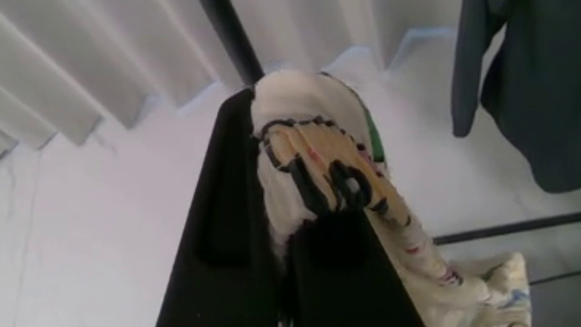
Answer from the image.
(1) Camera distance of the surface at (x=156, y=191)? Use m. No need to be exact.
Solution: ~1.4 m
(2) Camera distance of the surface at (x=367, y=7)? Use m. No need to be exact.
Solution: ~1.2 m
(3) Camera distance of the surface at (x=392, y=97)? Use m. No need to be exact.
Solution: ~1.4 m
(4) Camera distance of the surface at (x=494, y=200)? Use m. No need to be exact.
Solution: ~1.2 m
(5) Camera distance of the surface at (x=159, y=218)? Use m. No need to be exact.
Solution: ~1.4 m
(6) Camera distance of the surface at (x=535, y=118)? Use m. No need to be exact.
Solution: ~0.8 m
(7) Find out if the surface at (x=203, y=70) is farther than 1 m from the camera
Solution: Yes
(8) Quick check: how far is the surface at (x=367, y=7) from the surface at (x=494, y=200)? Use m. No need to be exact.
Solution: ~0.5 m
